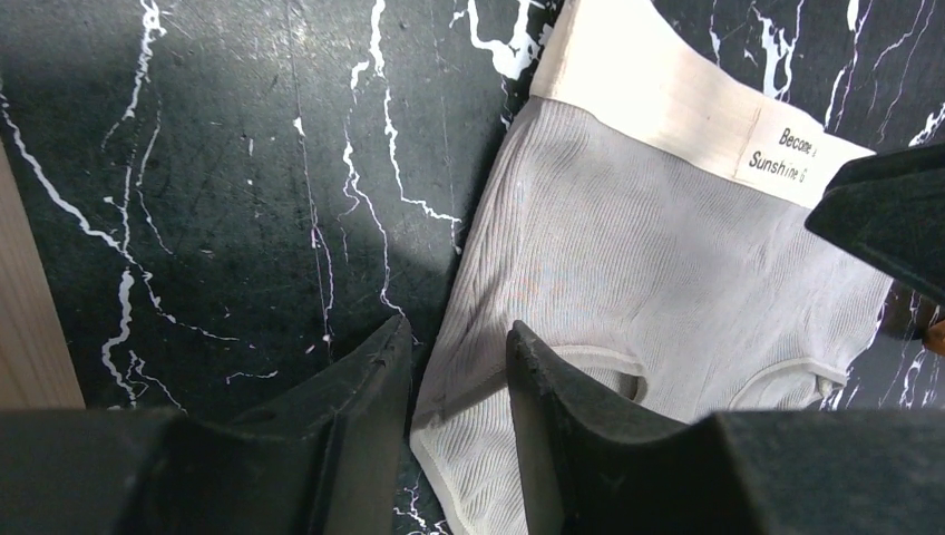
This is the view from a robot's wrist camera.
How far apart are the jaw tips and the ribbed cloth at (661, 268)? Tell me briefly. From the end effector fingertips to the ribbed cloth at (661, 268) it is 9.7 centimeters.
